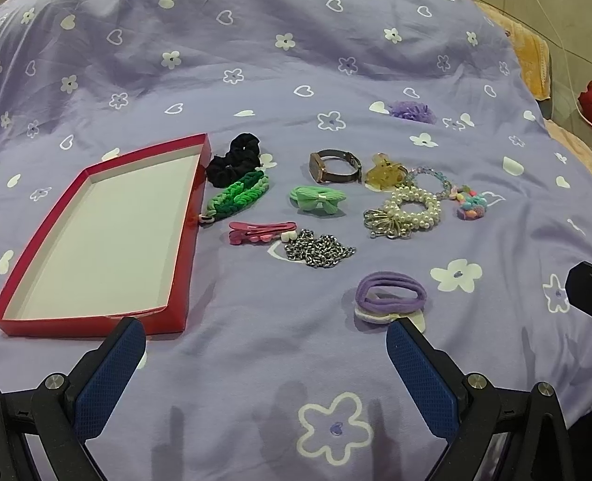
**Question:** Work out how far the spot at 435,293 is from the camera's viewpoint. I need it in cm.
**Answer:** 19.1 centimeters

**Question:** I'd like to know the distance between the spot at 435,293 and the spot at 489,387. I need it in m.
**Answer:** 0.134 meters

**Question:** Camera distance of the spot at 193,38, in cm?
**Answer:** 48.0 centimeters

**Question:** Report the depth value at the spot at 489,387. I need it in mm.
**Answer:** 64 millimeters

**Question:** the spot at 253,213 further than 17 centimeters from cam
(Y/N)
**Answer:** Y

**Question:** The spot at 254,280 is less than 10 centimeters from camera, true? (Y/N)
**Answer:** N

